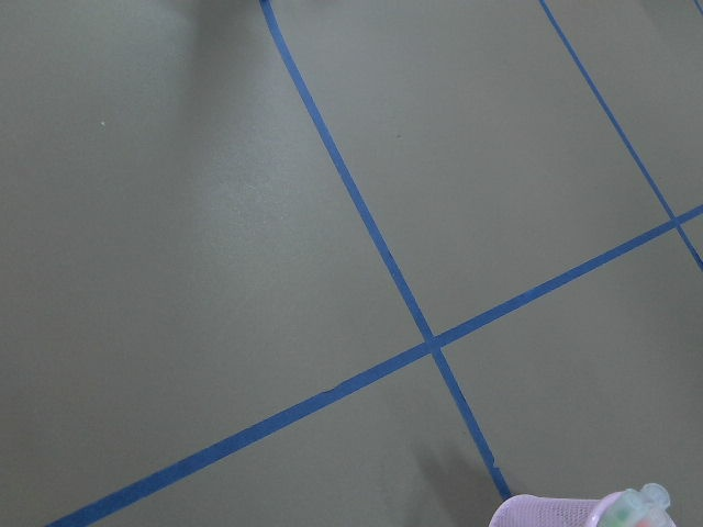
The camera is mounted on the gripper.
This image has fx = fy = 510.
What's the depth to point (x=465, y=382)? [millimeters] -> Looking through the camera, point (x=465, y=382) is about 415 mm away.
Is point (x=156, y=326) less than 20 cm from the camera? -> No
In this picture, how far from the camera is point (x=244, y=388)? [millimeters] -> The camera is separated from point (x=244, y=388) by 345 mm.
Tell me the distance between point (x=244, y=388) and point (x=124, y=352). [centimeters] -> The distance of point (x=244, y=388) from point (x=124, y=352) is about 8 cm.
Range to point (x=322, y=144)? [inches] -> The camera sees point (x=322, y=144) at a depth of 17 in.
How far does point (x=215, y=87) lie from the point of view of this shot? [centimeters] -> Looking through the camera, point (x=215, y=87) is about 42 cm away.
